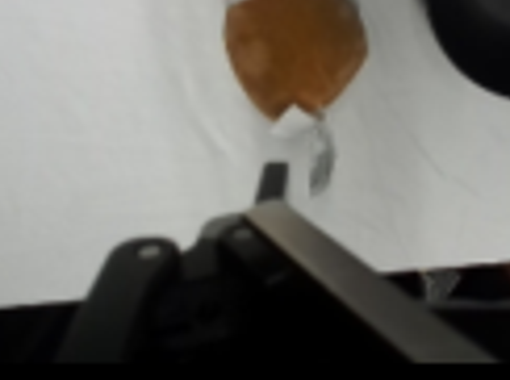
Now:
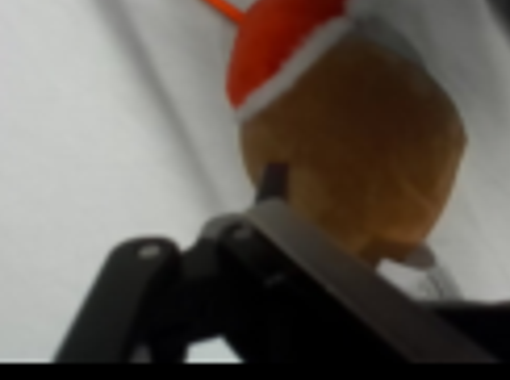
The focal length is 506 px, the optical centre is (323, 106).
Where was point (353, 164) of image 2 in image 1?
[291, 46]
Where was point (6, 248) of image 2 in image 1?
[38, 54]
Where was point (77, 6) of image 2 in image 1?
out of view
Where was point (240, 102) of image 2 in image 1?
out of view
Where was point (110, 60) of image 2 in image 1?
out of view
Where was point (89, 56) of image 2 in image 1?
out of view
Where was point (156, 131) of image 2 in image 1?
[167, 0]
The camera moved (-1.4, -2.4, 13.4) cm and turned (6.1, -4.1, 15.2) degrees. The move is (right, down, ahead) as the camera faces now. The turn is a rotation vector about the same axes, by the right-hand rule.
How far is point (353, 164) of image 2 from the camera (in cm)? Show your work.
Match in image 1: (291, 46)
Lens distortion: small
Corrected for the turn = (291, 46) rotated by (-6.1, 4.1, -15.2) degrees = (320, 105)
Disparity in y = 105 - 164 = -59 px
Pixels from centre = 105 - 106 = -1 px
Depth = (focal length · move down - pixels from centre · move ahead) / disparity = (506 · (-2.4) - (-1) · 13.4) / (-59) = (-1214.4 - (-13.4)) / (-59) = -1201 / (-59) = 20.4 cm
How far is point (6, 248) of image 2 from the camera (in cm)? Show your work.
Match in image 1: (38, 54)
Lens distortion: small
Corrected for the turn = (38, 54) rotated by (-6.1, 4.1, -15.2) degrees = (86, 178)
Disparity in x = 86 - 6 = 80 px
Pixels from centre = 86 - 323 = -237 px
Depth = (focal length · move right - pixels from centre · move ahead) / disparity = (506 · (-1.4) - (-237) · 13.4) / 80 = (-708.4 - (-3175.8)) / 80 = 2467.4 / 80 = 30.8 cm
